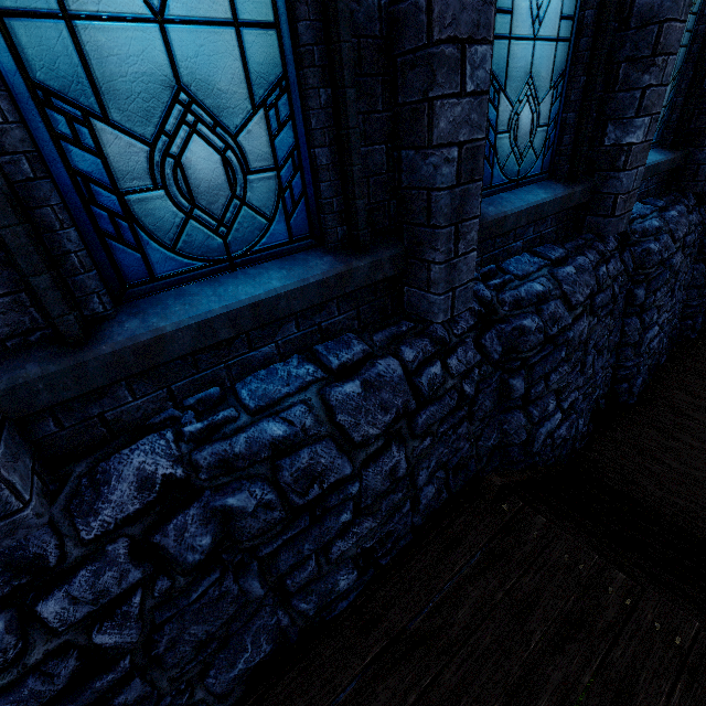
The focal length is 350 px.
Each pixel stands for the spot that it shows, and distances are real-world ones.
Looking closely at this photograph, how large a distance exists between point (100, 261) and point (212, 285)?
534 millimetres

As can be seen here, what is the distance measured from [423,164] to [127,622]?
3.08m

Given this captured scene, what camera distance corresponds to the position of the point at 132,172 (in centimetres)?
171

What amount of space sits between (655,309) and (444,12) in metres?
5.66

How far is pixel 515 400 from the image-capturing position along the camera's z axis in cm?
376

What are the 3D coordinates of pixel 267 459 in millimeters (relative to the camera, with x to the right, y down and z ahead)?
(-529, 659, 2186)

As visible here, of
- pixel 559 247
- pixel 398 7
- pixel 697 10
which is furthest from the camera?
pixel 697 10

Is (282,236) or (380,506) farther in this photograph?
(380,506)

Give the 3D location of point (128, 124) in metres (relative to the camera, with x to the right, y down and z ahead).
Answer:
(-1.04, -1.06, 1.63)

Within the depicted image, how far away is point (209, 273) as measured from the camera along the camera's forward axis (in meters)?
2.08

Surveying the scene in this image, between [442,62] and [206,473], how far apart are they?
2669mm

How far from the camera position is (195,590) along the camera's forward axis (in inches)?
76.6

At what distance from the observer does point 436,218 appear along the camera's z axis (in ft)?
7.85

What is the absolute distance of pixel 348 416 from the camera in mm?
2406

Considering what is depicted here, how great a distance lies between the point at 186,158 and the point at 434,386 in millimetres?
2244

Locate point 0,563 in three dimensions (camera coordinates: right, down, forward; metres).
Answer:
(-1.59, 0.95, 1.59)

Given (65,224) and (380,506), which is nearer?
(65,224)

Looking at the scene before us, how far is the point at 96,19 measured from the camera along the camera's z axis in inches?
57.2

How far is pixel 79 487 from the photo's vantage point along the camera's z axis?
1820 mm

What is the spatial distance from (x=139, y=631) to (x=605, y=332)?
18.3 ft

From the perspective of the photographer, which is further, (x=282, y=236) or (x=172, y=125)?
(x=282, y=236)

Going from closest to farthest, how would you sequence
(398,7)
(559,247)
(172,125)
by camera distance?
(172,125), (398,7), (559,247)

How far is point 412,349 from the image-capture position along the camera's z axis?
2818 mm
